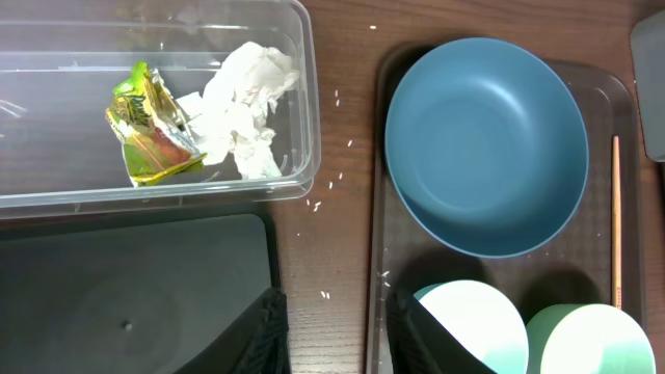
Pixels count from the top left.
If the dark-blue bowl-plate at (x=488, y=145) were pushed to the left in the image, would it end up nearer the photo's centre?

yes

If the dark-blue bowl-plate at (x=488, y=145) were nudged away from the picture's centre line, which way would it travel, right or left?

right

